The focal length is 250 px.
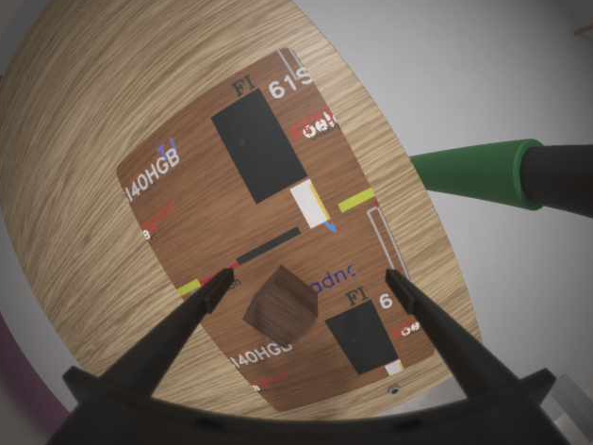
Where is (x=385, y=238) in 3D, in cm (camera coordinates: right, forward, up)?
(9.1, 24.5, -1.6)

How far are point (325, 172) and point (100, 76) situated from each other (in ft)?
1.14

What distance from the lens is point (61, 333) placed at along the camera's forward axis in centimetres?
33.1

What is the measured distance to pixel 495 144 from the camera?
0.815 feet

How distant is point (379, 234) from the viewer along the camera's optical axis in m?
0.24

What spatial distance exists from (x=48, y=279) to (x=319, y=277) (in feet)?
1.70

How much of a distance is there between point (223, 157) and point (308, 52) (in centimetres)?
14.2

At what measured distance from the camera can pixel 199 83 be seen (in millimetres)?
229

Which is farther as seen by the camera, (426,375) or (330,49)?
(426,375)

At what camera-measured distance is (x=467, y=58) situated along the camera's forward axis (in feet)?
2.61

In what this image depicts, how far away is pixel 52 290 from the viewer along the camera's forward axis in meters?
0.31

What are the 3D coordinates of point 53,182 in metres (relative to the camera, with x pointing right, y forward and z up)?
(-0.401, 0.266, 0.072)

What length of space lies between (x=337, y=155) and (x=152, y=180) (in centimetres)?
20.7

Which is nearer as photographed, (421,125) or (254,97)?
(254,97)

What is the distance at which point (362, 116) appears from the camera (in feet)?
0.74

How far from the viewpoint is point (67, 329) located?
12.77 inches

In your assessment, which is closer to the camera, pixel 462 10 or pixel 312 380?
pixel 312 380
